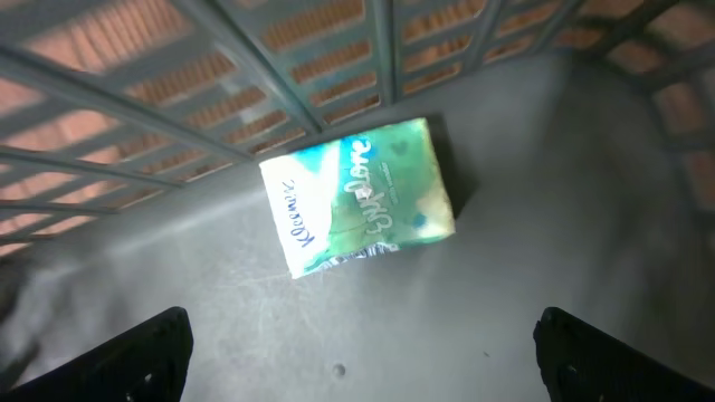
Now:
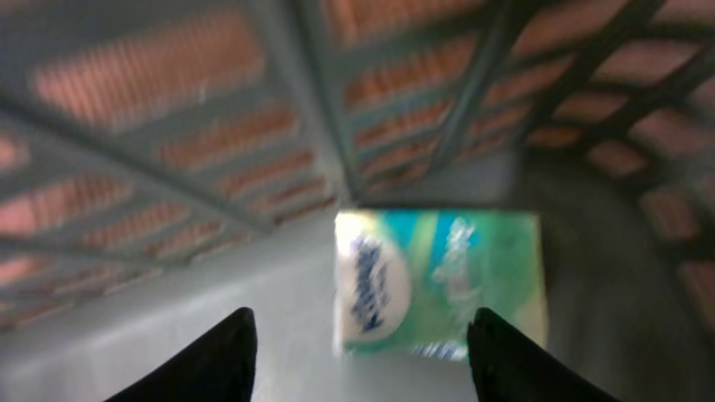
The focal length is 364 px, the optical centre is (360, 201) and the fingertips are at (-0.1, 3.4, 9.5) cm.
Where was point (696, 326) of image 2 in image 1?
[688, 210]
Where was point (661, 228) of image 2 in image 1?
[669, 123]
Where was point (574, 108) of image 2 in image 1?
[601, 5]
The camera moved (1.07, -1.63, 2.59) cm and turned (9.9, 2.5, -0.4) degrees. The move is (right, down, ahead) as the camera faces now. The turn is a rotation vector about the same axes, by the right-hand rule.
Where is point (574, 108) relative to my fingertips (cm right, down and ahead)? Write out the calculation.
Match in image 1: (601, 5)
Lens distortion: small, but the point shifts too little to triangulate reliably
Estimated depth ≈ 11.6 cm
Right of the camera = (x - centre x) · depth / focal length = (574 - 360) · 11.6 / 364 = 6.8 cm
Down from the camera = (y - centre y) · depth / focal length = (108 - 201) · 11.6 / 364 = -3.0 cm
From the fingertips = (right, down, depth) - fingertips = (6.8, -3.0, 11.6) - (-0.1, 3.4, 9.5) = (6.9, -6.4, 2.1) cm
Between the fingers? no
